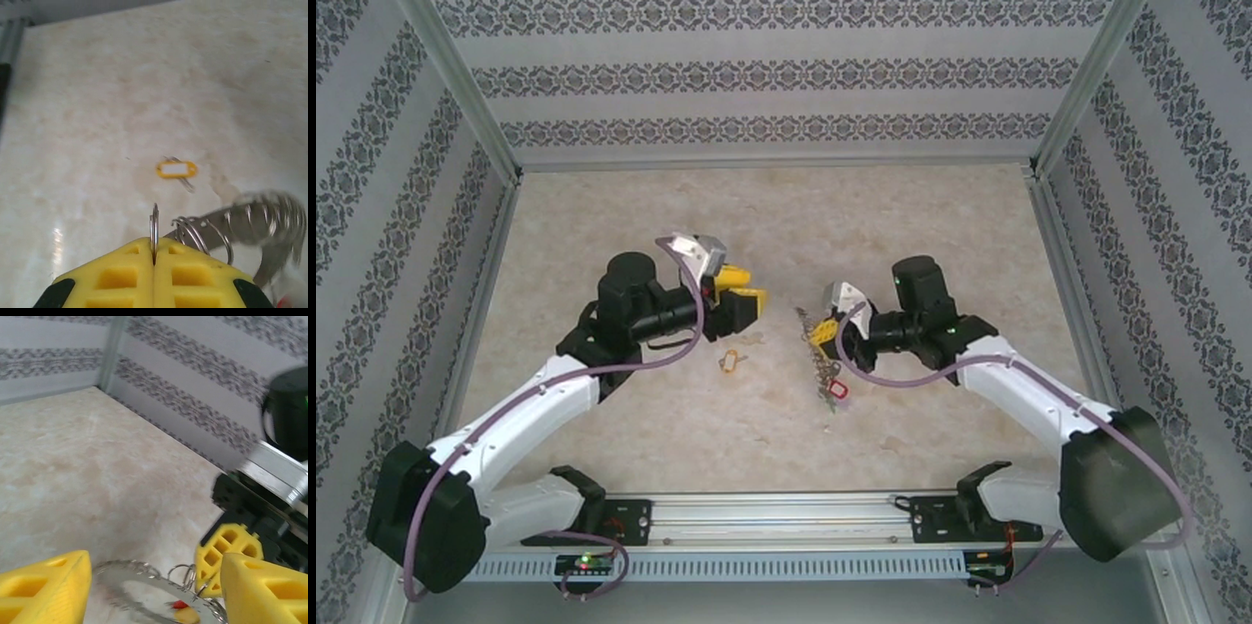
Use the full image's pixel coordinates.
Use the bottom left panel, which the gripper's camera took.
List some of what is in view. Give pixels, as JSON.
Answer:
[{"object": "keyring", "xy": [136, 571]}]

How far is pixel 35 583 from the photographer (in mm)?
72

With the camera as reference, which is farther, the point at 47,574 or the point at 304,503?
the point at 304,503

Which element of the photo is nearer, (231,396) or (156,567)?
(156,567)

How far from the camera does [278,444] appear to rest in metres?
0.24

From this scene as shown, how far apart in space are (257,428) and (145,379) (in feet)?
1.20

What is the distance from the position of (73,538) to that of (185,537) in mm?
195

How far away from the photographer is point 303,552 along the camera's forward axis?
0.21 m

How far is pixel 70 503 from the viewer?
422 millimetres

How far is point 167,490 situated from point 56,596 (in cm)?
47.9

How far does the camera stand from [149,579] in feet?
0.70

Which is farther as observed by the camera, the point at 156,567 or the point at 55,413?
the point at 55,413

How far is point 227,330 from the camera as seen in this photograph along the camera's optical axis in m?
0.62

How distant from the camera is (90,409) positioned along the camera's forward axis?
0.68 m

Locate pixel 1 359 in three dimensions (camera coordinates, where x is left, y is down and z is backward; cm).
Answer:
(32.7, -23.8, -53.9)

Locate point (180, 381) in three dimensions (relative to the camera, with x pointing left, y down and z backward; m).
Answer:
(-0.078, -0.256, -0.735)

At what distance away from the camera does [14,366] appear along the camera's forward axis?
0.57 metres

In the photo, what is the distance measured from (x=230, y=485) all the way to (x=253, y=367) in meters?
0.52
